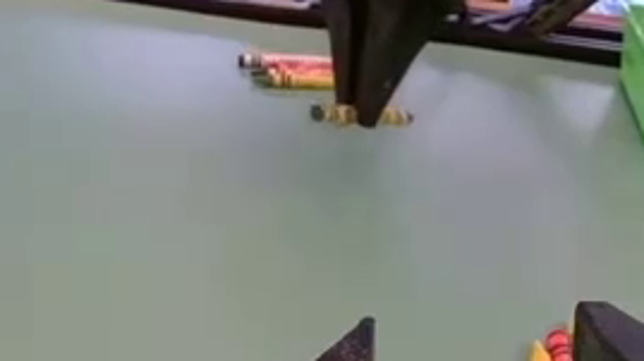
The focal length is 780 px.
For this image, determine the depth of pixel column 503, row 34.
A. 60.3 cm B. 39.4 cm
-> A
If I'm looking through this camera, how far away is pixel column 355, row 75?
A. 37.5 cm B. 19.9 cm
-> A
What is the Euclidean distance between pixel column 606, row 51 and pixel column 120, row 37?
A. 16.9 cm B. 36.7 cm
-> B
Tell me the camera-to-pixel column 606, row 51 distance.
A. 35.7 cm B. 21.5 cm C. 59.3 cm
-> C
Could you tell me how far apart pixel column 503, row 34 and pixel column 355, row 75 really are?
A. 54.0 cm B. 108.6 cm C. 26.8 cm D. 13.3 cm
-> C
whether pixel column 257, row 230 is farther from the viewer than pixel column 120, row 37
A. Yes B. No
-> B
